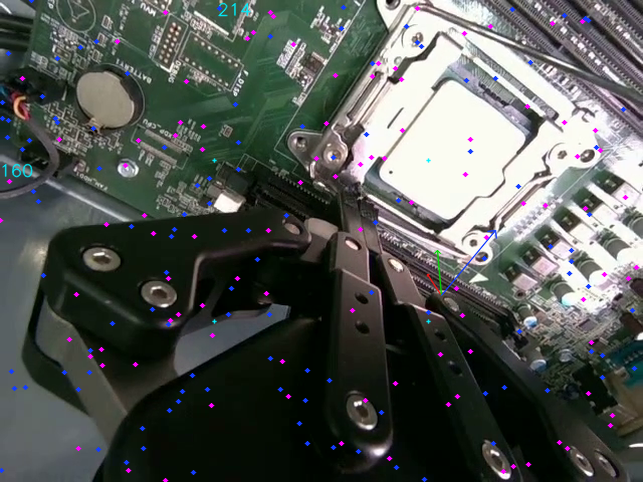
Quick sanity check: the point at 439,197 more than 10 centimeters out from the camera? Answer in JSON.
{"value": true}
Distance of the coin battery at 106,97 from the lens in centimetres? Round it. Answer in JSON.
{"value_cm": 14}
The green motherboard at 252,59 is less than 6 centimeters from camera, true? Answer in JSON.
{"value": false}
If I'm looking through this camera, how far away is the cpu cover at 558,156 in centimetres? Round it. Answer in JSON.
{"value_cm": 15}
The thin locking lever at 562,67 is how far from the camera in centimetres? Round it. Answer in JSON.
{"value_cm": 13}
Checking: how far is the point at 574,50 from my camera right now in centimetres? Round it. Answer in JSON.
{"value_cm": 13}
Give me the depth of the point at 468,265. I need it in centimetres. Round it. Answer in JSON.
{"value_cm": 18}
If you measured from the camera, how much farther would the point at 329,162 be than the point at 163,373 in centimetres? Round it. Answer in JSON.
{"value_cm": 8}
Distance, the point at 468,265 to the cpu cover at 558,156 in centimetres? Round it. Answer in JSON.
{"value_cm": 6}
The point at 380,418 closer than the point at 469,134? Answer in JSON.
{"value": true}
